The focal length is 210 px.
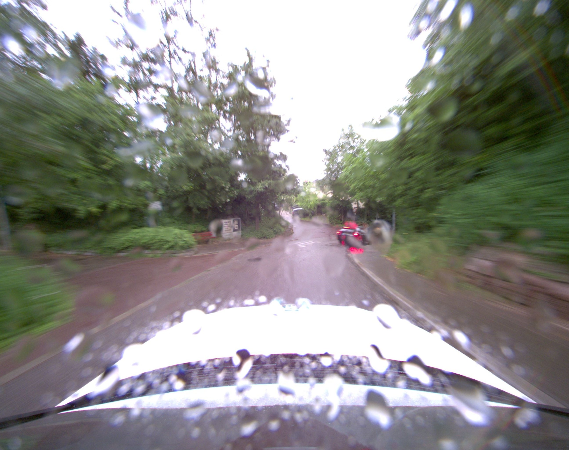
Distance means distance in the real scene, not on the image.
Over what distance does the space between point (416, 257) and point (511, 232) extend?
264cm

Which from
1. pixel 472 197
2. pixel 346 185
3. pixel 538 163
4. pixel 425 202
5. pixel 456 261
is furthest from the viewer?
pixel 346 185

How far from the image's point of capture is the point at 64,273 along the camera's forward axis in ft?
12.7

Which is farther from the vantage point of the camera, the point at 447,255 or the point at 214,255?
the point at 214,255

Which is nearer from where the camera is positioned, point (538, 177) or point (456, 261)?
point (538, 177)

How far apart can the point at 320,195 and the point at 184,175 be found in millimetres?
34786

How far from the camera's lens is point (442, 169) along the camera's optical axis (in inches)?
229

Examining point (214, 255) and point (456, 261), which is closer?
point (456, 261)

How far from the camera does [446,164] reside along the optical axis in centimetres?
581

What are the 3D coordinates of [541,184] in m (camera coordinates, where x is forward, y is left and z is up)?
(3.23, -3.83, 0.59)

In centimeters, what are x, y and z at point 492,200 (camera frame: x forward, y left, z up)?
(353, -338, 38)

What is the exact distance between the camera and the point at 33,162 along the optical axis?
4649 millimetres

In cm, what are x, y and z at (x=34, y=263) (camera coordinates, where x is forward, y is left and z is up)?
(310, 371, -57)

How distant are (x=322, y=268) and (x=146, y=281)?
5299 millimetres

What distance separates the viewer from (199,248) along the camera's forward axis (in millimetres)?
12613

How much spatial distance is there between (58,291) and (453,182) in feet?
28.8

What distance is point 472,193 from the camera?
4.26 meters

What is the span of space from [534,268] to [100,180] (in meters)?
15.1

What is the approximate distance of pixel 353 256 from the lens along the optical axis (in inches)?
369

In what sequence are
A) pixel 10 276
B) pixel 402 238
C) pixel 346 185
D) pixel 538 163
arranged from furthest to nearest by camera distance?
1. pixel 346 185
2. pixel 402 238
3. pixel 538 163
4. pixel 10 276

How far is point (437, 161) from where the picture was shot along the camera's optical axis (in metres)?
5.88

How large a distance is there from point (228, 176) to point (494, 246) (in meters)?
13.4

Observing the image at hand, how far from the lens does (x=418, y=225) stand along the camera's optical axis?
282 inches
